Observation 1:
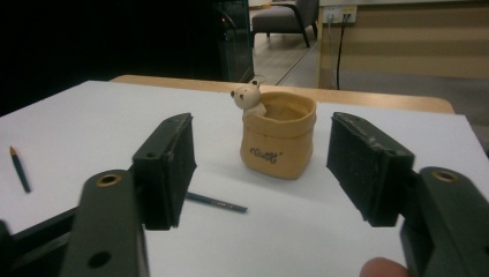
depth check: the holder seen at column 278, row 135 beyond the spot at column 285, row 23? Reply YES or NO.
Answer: NO
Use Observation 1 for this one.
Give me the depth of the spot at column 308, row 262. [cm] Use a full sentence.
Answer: The spot at column 308, row 262 is at a depth of 19.9 cm.
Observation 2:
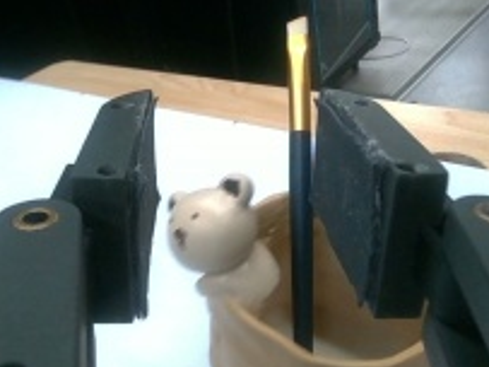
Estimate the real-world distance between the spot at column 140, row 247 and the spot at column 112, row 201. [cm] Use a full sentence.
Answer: As the crow flies, the spot at column 140, row 247 to the spot at column 112, row 201 is 1.2 cm.
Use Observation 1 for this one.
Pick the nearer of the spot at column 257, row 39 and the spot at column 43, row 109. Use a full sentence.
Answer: Out of the spot at column 257, row 39 and the spot at column 43, row 109, closest to the camera is the spot at column 43, row 109.
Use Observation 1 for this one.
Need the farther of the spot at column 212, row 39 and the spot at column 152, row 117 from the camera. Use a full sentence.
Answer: As for the spot at column 212, row 39 and the spot at column 152, row 117, the farther away is the spot at column 212, row 39.
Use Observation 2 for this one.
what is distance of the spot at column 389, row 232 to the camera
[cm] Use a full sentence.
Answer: The spot at column 389, row 232 lies at roughly 8.0 cm from the camera.
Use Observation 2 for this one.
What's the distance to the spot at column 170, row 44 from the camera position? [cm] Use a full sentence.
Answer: The camera is separated from the spot at column 170, row 44 by 157.5 cm.
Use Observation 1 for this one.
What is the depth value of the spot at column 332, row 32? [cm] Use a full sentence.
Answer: The spot at column 332, row 32 sits 142.0 cm from the camera.
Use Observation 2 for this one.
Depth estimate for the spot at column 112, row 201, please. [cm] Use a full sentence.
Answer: The distance between the lens and the spot at column 112, row 201 is 7.8 cm.
